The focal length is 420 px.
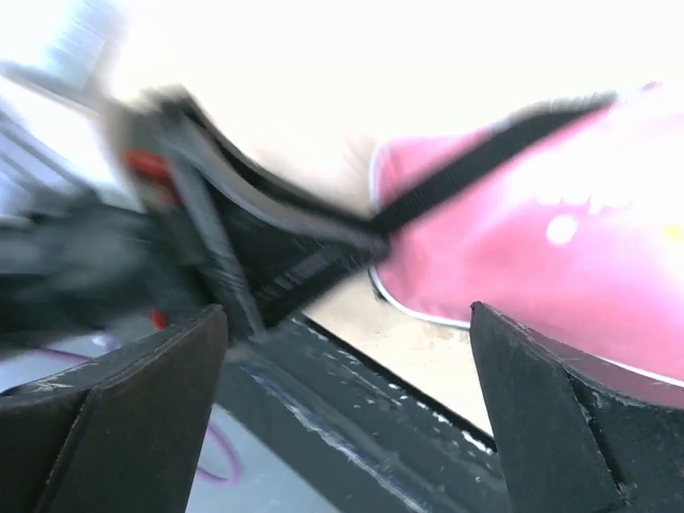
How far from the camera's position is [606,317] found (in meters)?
0.17

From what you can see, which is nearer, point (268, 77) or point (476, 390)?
point (476, 390)

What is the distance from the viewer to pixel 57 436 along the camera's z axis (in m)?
0.06

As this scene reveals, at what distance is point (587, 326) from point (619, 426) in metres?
0.12

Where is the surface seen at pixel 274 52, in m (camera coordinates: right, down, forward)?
(-0.051, -0.140, 0.278)

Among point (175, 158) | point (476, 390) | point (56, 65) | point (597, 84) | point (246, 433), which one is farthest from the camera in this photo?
point (56, 65)

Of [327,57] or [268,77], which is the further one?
[268,77]

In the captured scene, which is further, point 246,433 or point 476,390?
point 246,433

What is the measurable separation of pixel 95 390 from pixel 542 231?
0.17m

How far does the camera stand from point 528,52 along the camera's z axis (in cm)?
20.2

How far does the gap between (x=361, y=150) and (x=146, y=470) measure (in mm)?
206

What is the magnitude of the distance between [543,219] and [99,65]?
0.40 m

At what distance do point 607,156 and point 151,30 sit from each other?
347 millimetres

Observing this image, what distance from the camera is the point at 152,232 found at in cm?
15.0

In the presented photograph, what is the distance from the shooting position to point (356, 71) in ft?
0.82

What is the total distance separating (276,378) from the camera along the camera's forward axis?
31.0 cm

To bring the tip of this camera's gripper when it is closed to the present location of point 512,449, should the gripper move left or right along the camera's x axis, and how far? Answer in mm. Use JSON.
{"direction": "right", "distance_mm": 44}

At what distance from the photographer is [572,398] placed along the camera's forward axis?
0.263 ft

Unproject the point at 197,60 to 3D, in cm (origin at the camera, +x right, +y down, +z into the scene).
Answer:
(-11.6, -15.3, 31.5)

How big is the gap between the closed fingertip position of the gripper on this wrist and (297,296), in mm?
49

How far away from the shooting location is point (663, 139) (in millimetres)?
154

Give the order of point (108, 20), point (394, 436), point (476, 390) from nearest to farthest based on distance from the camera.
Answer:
point (476, 390), point (394, 436), point (108, 20)

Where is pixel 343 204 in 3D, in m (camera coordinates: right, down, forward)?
(-0.004, -0.037, 0.267)

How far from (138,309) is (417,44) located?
0.19 metres

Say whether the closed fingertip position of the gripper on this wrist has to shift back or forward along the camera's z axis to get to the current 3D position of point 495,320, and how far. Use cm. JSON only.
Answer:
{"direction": "back", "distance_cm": 2.5}

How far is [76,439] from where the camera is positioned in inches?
2.67

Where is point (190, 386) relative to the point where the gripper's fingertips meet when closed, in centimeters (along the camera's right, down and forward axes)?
(-4.3, 1.6, -3.4)
